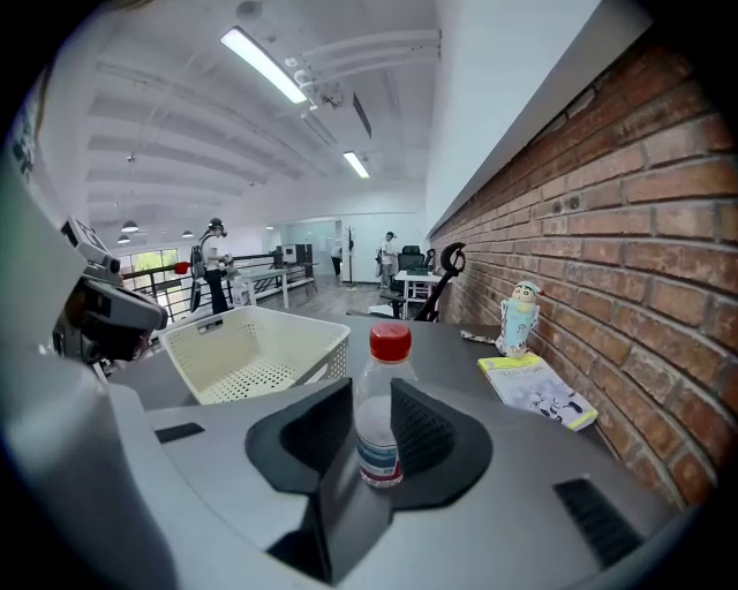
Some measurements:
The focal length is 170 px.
Is the distance from the camera to the toy seen at (x=519, y=317) greater than the distance to the point at (x=376, y=249)? True or false?
False.
Is the distance from the camera to the point at (x=414, y=334) greater than the distance to the point at (x=302, y=241)? True or false?
False.
Is the distance from the camera to the point at (x=305, y=273) greater than the distance to the point at (x=366, y=292)? True or false?
True.
Is the distance from the camera to the point at (x=339, y=140) greater than the distance to the point at (x=498, y=347)? True or false?
True.
